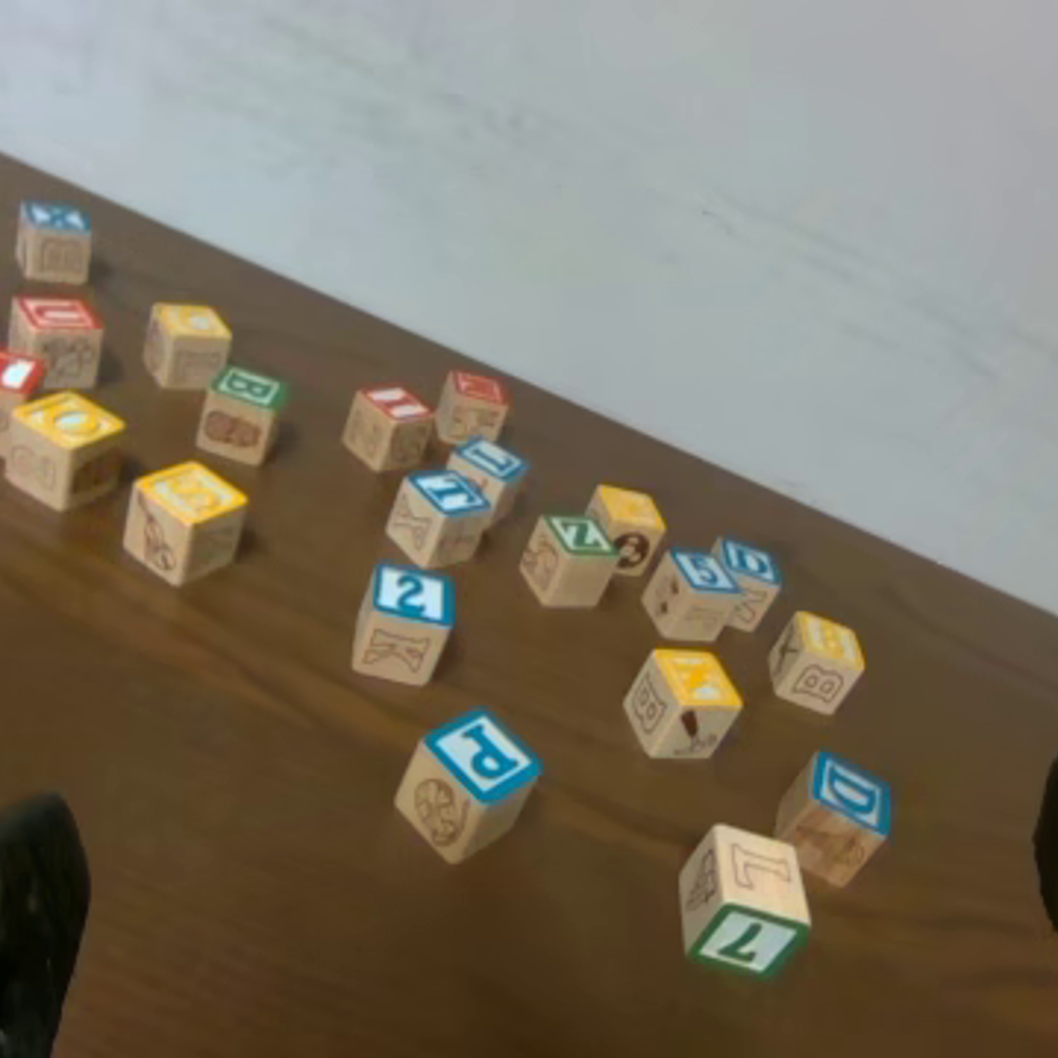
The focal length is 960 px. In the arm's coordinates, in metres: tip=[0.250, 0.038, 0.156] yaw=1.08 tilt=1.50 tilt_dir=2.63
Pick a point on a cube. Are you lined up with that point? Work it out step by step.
Cube: pixel (474, 768)
Spot straight below the gripper: below the picture
Error right in the picture: about 0.021 m
Error up in the picture: about 0.152 m
Picture right, in the arm's axes = (cos(yaw), sin(yaw)) = (cos(1.08), sin(1.08)) = (0.471, 0.882)
Picture up, in the arm's axes = (-sin(yaw), cos(yaw)) = (-0.882, 0.471)
Move = error right * picture right + error up * picture up = 0.021 * (0.471, 0.882) + 0.152 * (-0.882, 0.471) = (-0.124, 0.090) m
Goal = tip + move = (0.250, 0.038) + (-0.124, 0.090) = (0.126, 0.128) m
Distance to move = sqrt((-0.124)^2 + 0.090^2) = 0.153 m
Lined up (within 0.02 m)? 0.153 >= 0.02, so no
